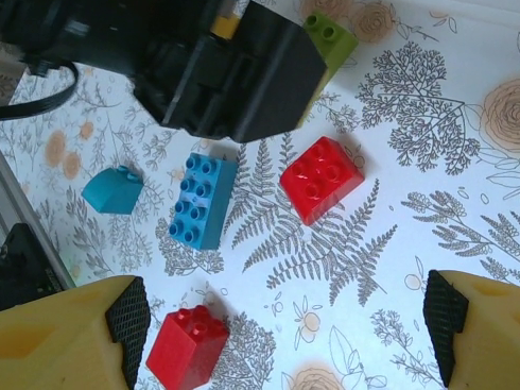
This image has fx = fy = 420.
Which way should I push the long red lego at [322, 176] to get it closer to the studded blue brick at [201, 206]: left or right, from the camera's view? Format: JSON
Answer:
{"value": "left"}
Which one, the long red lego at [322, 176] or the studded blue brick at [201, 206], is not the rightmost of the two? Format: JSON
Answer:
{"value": "the studded blue brick"}
